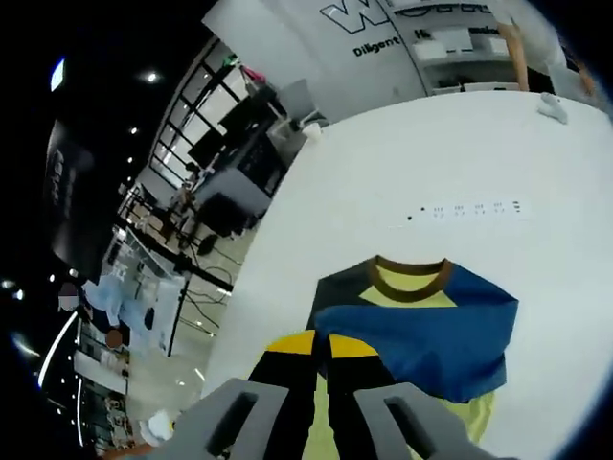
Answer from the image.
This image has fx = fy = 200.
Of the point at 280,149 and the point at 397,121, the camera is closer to the point at 397,121.
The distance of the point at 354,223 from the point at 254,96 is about 2.28m.
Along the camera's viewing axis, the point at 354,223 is 0.44m out.
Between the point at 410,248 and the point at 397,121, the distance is 0.51m.
